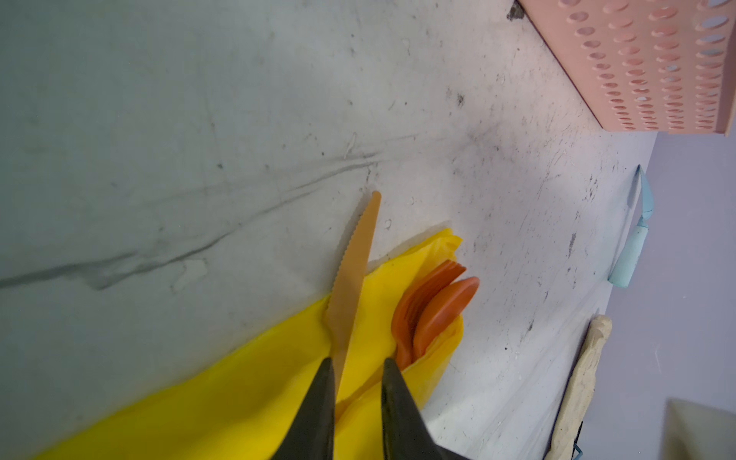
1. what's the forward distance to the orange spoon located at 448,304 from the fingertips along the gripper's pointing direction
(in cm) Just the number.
3
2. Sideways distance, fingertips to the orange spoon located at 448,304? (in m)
0.04 right
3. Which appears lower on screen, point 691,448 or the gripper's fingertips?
point 691,448
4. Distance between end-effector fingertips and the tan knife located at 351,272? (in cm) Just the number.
4
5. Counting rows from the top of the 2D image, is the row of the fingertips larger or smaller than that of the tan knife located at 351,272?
larger
